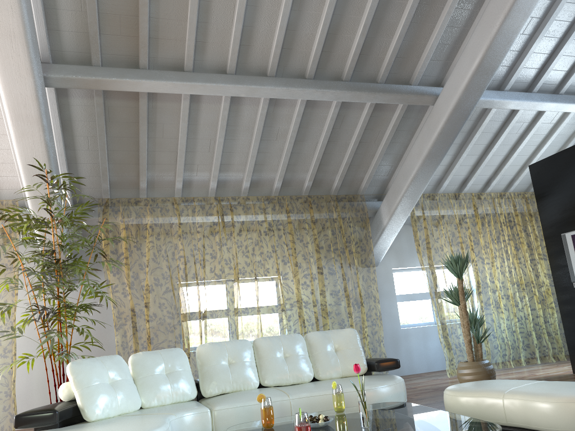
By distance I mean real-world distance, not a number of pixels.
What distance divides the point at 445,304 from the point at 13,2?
465 inches

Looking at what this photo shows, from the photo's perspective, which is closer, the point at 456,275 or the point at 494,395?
the point at 494,395

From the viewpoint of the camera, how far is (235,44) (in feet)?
15.8

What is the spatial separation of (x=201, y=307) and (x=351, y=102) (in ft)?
23.7

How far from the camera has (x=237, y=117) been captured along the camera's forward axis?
18.4 ft

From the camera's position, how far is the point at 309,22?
16.0 ft

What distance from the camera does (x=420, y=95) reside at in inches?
221

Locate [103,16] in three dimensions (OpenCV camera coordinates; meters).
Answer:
(-1.63, -1.76, 4.40)

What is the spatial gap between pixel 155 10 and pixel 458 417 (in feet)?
13.2

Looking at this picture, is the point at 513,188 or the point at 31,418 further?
the point at 513,188

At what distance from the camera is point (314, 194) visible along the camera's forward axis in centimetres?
695

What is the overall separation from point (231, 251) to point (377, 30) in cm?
771

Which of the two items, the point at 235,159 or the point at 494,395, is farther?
the point at 235,159

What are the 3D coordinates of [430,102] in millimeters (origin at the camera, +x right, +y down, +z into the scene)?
(1641, -1292, 5716)

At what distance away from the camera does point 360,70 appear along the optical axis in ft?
18.0

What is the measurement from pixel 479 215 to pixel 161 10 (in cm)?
1181

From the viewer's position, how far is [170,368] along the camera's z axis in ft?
12.7

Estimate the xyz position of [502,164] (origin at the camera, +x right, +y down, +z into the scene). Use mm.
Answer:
(3167, -749, 7342)

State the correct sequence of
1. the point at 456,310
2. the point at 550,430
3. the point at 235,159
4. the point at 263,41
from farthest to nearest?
the point at 456,310, the point at 235,159, the point at 263,41, the point at 550,430

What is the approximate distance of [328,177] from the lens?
673 cm

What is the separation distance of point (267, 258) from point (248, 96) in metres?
7.15

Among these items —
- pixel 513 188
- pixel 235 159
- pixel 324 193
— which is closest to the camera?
pixel 235 159

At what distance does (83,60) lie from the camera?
468 cm
